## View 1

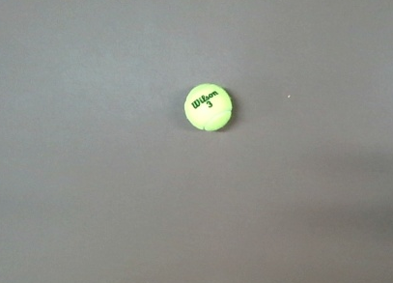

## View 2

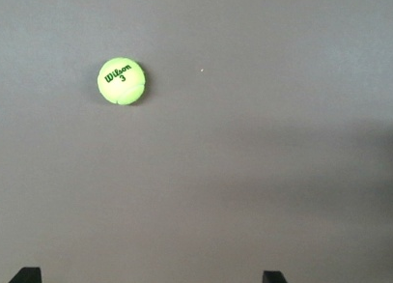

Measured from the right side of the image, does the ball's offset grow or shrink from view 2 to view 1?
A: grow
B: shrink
B
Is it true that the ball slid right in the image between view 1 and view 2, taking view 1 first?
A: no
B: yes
A
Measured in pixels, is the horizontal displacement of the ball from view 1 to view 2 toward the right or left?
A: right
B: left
B
